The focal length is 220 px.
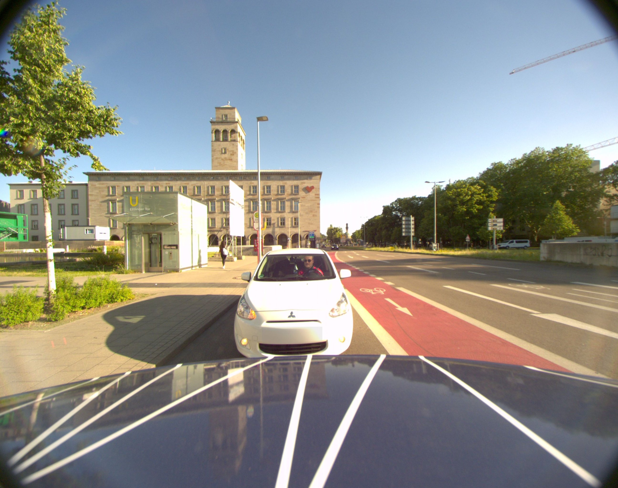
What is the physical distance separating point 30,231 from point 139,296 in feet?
227

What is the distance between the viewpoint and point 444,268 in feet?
41.0

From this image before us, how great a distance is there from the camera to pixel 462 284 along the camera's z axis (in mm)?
8106

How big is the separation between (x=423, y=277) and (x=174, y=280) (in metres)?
11.3

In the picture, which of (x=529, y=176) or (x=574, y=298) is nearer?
(x=574, y=298)

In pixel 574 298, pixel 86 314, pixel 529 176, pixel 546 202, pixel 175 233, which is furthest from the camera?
pixel 529 176

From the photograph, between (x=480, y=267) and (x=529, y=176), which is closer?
(x=480, y=267)

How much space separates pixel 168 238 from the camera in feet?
37.0

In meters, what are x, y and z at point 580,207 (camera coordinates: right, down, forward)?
(61.64, -8.94, 49.42)

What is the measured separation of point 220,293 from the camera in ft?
23.3

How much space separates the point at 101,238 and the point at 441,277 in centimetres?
6102

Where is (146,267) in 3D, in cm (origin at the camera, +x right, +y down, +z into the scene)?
(-877, 115, 1160)

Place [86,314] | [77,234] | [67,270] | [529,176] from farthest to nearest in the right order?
[529,176]
[77,234]
[67,270]
[86,314]

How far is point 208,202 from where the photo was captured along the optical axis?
5554 centimetres

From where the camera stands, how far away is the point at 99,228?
147 feet

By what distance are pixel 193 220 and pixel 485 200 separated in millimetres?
61814

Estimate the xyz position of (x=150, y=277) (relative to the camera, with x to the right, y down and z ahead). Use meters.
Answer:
(-7.66, 1.51, 10.41)

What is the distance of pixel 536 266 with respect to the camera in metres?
11.9

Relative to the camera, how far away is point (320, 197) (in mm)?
56035

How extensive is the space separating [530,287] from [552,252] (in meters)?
7.58

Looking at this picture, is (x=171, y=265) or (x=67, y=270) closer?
(x=171, y=265)

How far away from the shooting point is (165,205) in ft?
36.9

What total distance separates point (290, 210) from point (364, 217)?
19.6 metres
